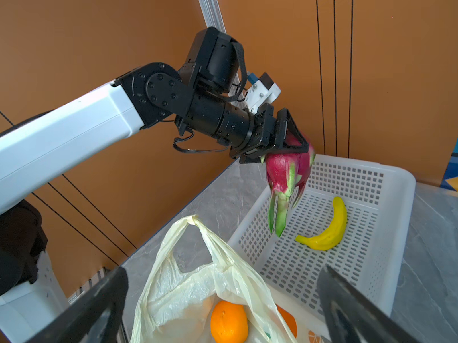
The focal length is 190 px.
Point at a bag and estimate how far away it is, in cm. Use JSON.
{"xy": [179, 298], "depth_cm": 28.6}
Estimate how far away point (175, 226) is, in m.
0.270
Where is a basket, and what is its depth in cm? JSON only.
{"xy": [374, 187], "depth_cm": 44.1}
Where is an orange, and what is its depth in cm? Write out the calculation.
Location: (229, 318)
Opposite edges: (210, 321), (247, 321)
Size in the image = 247 - 210 = 37 px
True size ≈ 6.9 cm
Depth = focal length * true size / size in the image = 190 * 6.9 / 37 = 35.4 cm
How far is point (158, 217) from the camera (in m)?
0.702
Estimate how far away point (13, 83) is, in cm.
42.0
